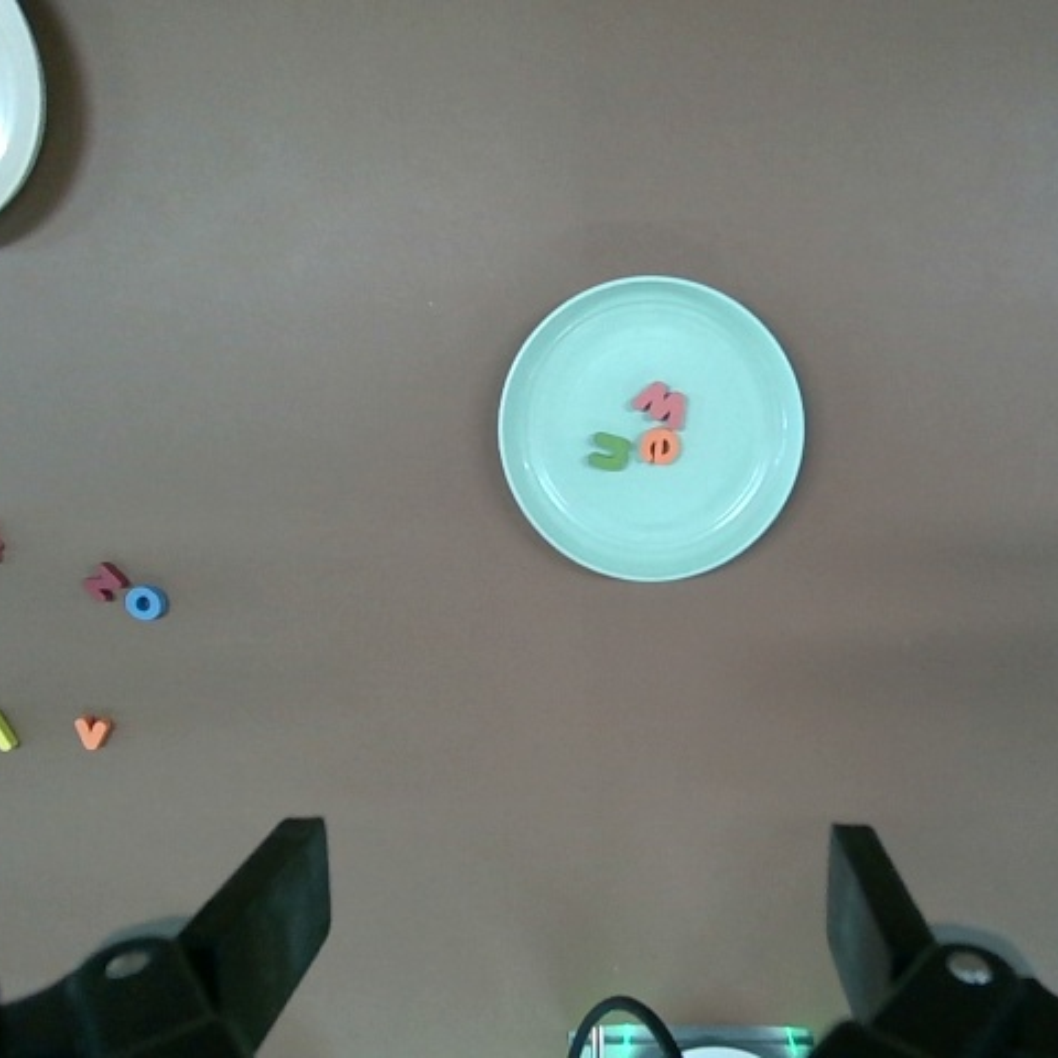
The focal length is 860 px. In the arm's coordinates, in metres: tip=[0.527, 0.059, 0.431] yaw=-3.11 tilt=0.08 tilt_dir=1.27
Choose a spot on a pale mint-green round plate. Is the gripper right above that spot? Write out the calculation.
Pale mint-green round plate: at (644, 519)
Where the gripper would land: (637, 498)
Offset right in the picture: about 0.005 m
Offset up in the picture: about -0.014 m
Picture right, in the arm's axes = (cos(yaw), sin(yaw)) = (cos(-3.11), sin(-3.11)) = (-1.000, -0.032)
Picture up, in the arm's axes = (-sin(yaw), cos(yaw)) = (0.032, -1.000)
Move = offset right * picture right + offset up * picture up = 0.005 * (-1.000, -0.032) + (-0.014) * (0.032, -1.000) = (-0.005, 0.014) m
Goal = tip + move = (0.527, 0.059) + (-0.005, 0.014) = (0.522, 0.073) m
Length of the move = sqrt((-0.005)^2 + 0.014^2) = 0.015 m
Lined up (within 0.02 m)? 0.015 < 0.02, so yes
